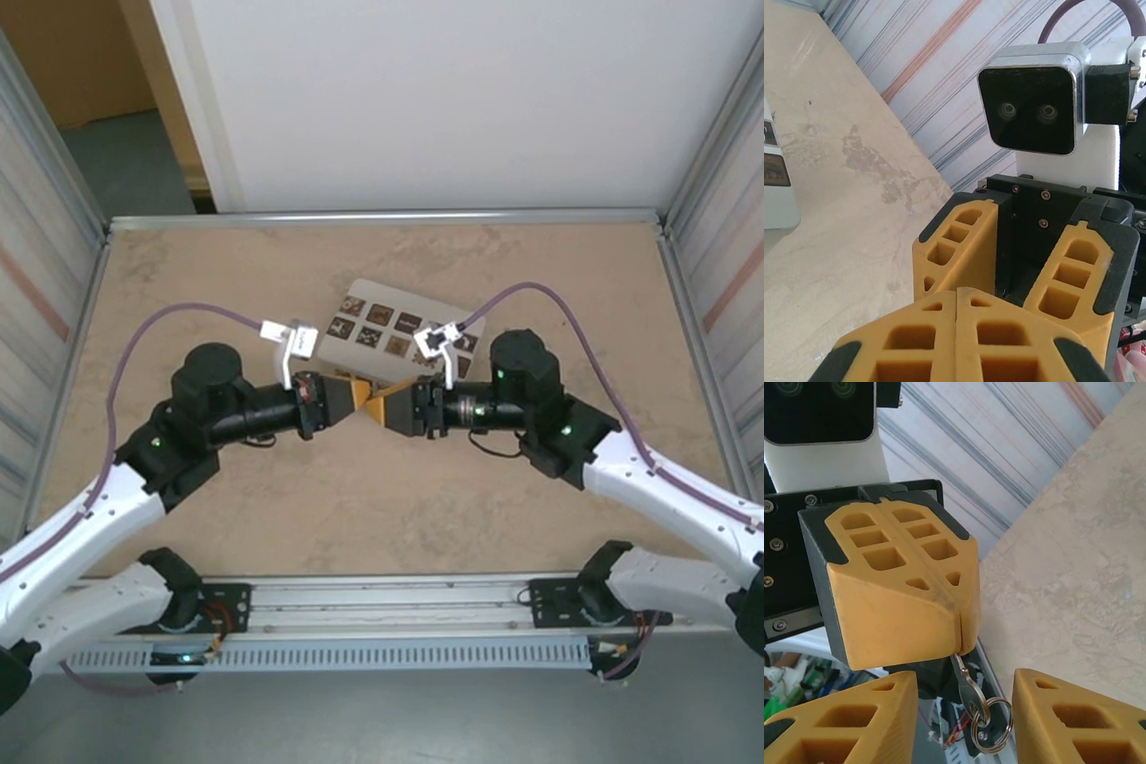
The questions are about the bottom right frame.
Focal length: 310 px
Input: Taking the small silvery key @ (964, 678) as the reference, how far behind it is the surface at (958, 732) in depth?
Output: About 363 millimetres.
Input: How far is the surface at (783, 491) from me, looking through this camera?
Output: About 112 millimetres.
Input: From the camera's point of view, how much farther is the surface at (1128, 559) than the surface at (881, 630)?
Output: About 310 millimetres.
Input: I'd like the distance from the camera to the surface at (1053, 697).
Output: About 73 millimetres.
Input: How far is the surface at (1128, 721) located from the small silvery key @ (964, 678)?
Output: About 40 millimetres.
